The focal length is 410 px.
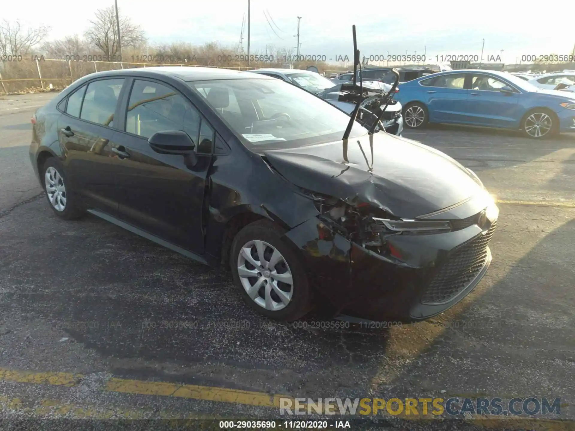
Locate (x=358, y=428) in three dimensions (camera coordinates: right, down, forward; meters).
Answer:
(0.36, 1.06, 2.05)

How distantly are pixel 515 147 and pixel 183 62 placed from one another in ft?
142

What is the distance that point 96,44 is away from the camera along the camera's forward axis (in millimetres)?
50438

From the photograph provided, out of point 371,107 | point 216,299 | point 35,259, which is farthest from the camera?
point 371,107

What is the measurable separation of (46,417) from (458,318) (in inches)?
102

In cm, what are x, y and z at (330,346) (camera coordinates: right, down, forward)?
(28, 84, 263)

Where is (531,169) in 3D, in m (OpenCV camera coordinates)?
(4.06, -0.77, 6.85)

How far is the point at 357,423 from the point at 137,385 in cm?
121

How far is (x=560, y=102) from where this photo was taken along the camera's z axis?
920cm

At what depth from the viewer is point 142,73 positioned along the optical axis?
3660 mm

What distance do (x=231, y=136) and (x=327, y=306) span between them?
4.48 feet

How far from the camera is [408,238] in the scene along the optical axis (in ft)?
7.68

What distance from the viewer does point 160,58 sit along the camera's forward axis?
48.2 metres

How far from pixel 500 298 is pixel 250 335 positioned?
1.91m

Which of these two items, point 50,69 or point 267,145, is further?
point 50,69

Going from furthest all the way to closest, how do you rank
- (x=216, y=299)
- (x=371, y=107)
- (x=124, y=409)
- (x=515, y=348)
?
1. (x=371, y=107)
2. (x=216, y=299)
3. (x=515, y=348)
4. (x=124, y=409)

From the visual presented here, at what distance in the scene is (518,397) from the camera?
2.22 metres

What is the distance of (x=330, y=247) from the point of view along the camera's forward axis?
7.84 ft

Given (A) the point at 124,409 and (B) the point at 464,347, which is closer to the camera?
(A) the point at 124,409

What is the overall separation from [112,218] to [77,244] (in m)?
0.52

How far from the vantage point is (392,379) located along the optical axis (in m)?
2.35

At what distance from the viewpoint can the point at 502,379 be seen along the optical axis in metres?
2.34

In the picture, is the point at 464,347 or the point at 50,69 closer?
the point at 464,347
